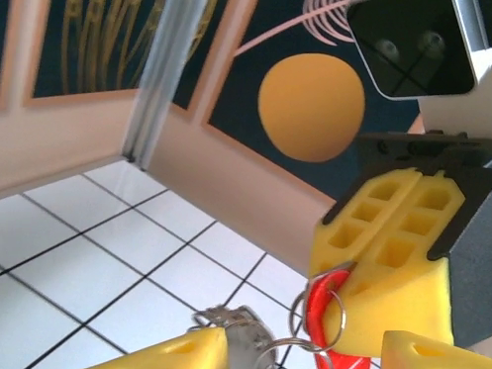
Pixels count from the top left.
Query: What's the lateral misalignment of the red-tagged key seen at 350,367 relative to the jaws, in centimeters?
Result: right: 1.4 cm
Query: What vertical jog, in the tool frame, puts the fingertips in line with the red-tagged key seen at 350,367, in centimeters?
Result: down: 2.5 cm
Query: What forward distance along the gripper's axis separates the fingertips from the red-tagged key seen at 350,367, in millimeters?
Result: approximately 16 mm
